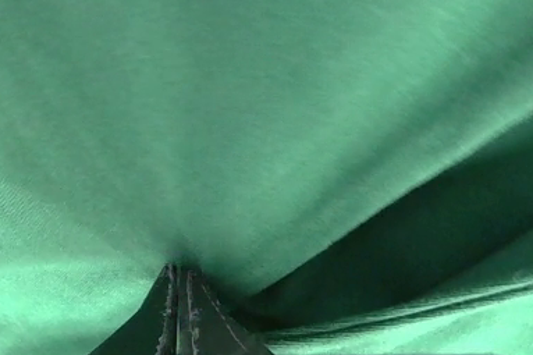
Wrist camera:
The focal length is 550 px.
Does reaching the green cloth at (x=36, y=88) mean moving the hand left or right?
left
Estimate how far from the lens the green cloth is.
102 mm
